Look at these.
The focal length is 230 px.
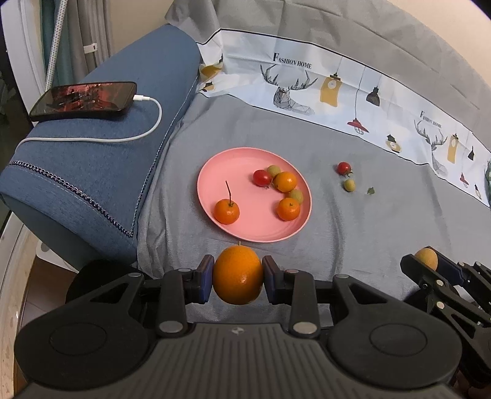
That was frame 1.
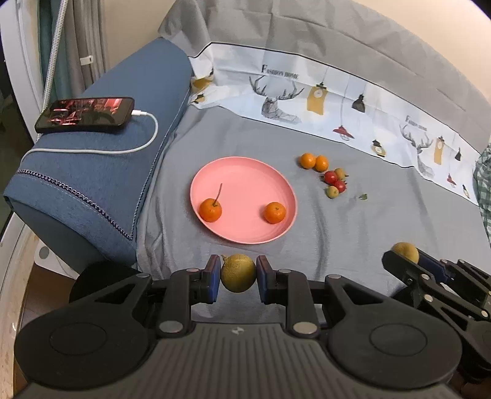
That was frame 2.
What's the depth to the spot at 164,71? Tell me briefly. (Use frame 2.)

Estimated at 17.4 inches.

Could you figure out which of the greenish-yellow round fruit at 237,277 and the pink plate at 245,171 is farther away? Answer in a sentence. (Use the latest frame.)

The pink plate is more distant.

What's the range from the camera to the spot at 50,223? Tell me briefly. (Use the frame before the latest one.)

7.0 inches, roughly.

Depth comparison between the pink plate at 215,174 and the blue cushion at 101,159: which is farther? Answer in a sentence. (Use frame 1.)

The pink plate is more distant.

